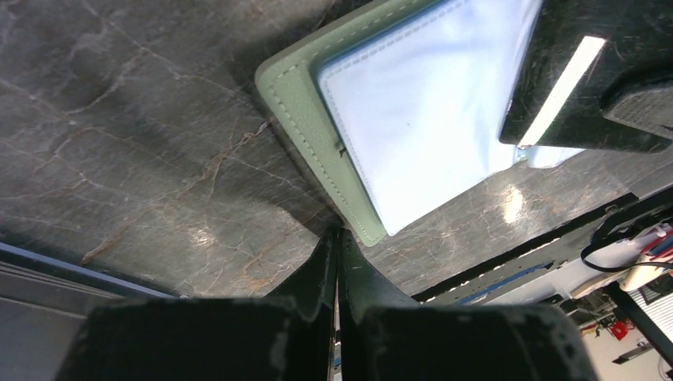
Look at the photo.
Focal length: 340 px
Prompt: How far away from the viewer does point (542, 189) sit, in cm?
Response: ~20.0 cm.

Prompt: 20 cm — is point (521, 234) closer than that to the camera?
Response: No.

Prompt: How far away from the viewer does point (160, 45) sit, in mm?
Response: ~67 mm.

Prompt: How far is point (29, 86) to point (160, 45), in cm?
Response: ~2.5 cm.

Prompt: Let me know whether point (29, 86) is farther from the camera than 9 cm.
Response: No.

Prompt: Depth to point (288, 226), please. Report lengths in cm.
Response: ~13.3 cm.

